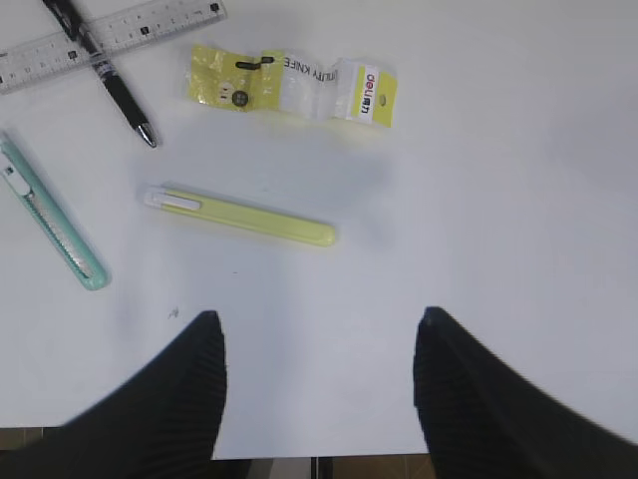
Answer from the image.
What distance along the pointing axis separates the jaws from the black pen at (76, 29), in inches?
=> 10.3
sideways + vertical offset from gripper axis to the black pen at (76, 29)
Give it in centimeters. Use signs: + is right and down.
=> (-15.7, -5.3)
